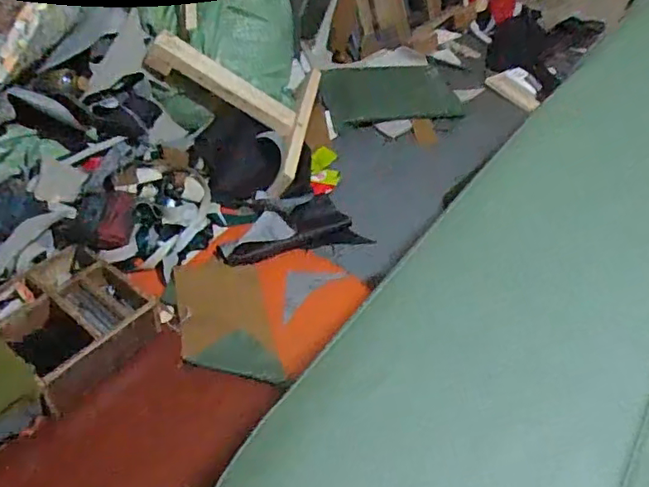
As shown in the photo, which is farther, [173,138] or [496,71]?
[496,71]

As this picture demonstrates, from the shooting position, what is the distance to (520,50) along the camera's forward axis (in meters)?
1.667

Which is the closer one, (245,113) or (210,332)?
(210,332)

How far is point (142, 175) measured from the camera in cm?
114.6

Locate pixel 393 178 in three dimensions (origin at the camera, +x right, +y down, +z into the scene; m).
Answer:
(0.161, -0.151, 1.315)

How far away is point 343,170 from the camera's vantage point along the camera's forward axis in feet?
4.299

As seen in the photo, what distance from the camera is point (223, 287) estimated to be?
1.048 metres

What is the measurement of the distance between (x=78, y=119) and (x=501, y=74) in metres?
1.118

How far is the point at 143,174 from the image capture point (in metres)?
1.150

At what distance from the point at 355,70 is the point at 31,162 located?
88.6cm

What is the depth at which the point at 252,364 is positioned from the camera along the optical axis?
1.008 m

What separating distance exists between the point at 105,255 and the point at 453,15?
1376 millimetres

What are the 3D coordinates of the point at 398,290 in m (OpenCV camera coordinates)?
(0.052, 0.033, 0.394)

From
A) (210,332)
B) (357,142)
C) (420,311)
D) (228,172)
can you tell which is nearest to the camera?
(420,311)

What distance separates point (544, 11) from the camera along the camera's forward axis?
1995mm

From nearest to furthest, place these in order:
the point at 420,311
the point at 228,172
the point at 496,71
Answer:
1. the point at 420,311
2. the point at 228,172
3. the point at 496,71

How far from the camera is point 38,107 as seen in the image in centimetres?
104.0

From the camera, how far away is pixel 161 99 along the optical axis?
4.137 ft

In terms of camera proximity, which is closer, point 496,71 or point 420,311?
point 420,311

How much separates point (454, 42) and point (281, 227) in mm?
1024

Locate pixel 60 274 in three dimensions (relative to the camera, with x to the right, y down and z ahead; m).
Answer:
(-0.450, 0.053, 0.964)

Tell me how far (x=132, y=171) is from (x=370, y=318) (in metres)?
0.896

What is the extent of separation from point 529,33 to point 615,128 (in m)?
1.366
